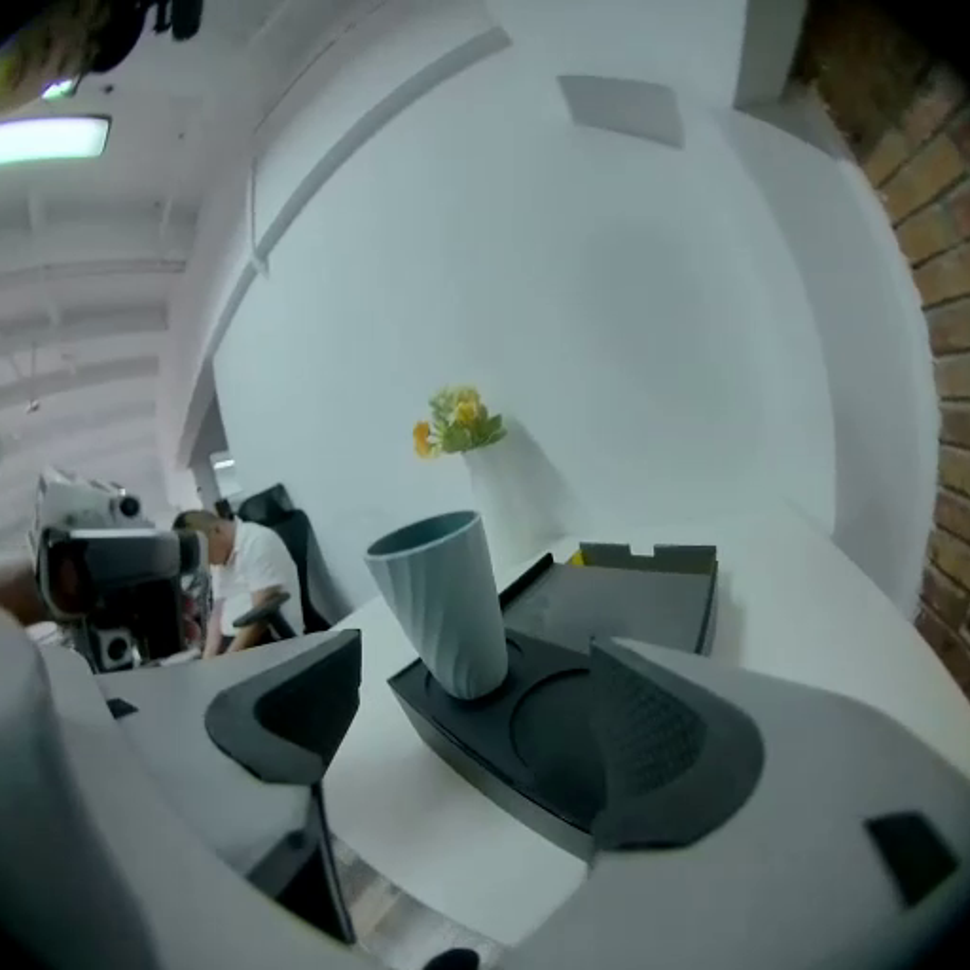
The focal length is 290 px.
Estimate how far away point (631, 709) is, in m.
0.06
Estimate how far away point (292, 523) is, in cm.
115.1
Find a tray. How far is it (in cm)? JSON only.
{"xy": [616, 603], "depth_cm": 24.5}
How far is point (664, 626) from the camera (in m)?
0.19
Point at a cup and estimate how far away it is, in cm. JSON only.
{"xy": [446, 603], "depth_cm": 15.5}
